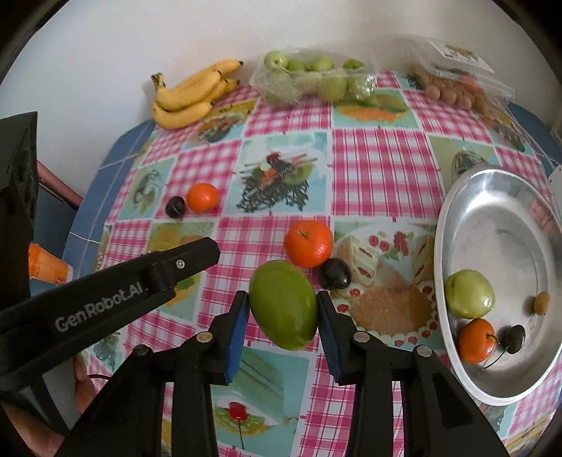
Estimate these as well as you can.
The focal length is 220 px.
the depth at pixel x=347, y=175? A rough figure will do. Approximately 21 cm.
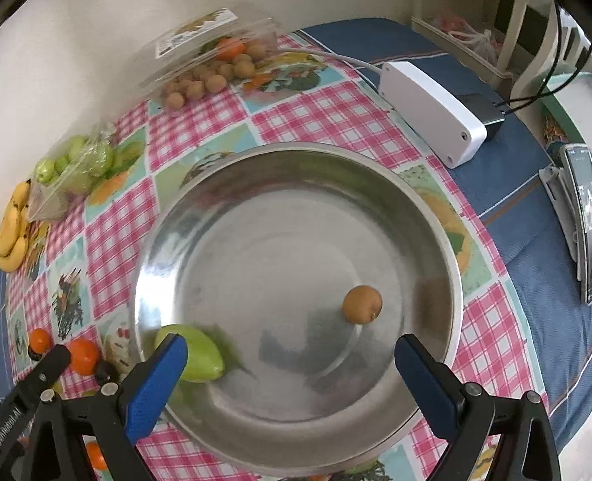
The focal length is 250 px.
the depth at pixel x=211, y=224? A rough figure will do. Approximately 20 cm.
